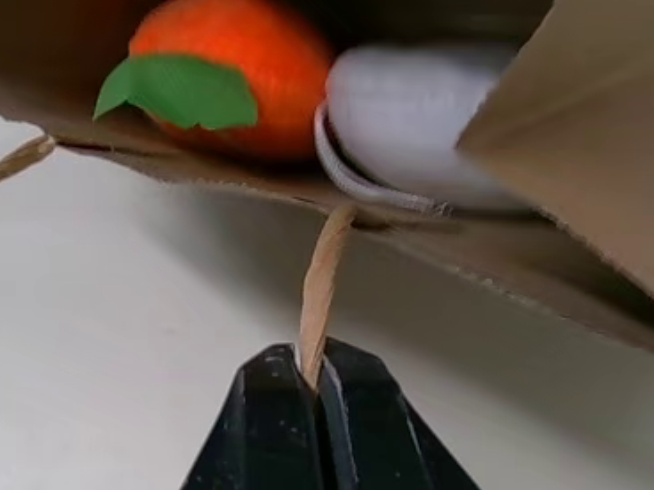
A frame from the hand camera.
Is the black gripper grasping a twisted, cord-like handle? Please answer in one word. Yes
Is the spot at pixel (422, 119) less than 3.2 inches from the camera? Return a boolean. False
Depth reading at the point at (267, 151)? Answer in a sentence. From the viewpoint of this photo, the point at (267, 151) is 8.2 inches away.
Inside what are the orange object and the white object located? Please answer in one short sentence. They are inside a brown paper bag.
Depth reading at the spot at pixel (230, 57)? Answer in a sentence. The spot at pixel (230, 57) is at a depth of 7.9 inches.
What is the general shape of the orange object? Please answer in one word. Round
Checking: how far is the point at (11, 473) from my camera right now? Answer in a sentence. From the viewpoint of this photo, the point at (11, 473) is 8.6 inches away.
